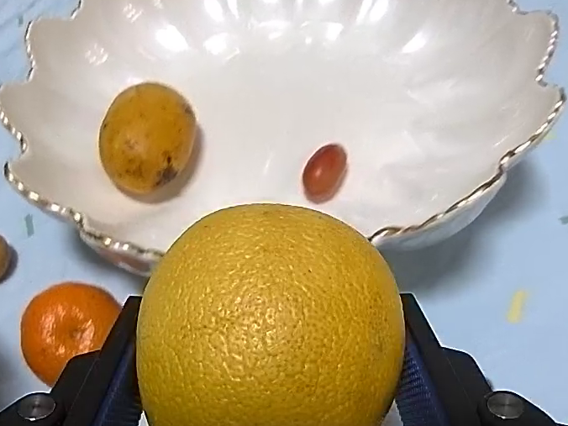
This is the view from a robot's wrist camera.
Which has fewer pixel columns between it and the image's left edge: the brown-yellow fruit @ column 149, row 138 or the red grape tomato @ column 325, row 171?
the brown-yellow fruit
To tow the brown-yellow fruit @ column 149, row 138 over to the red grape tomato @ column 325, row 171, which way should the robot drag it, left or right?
right
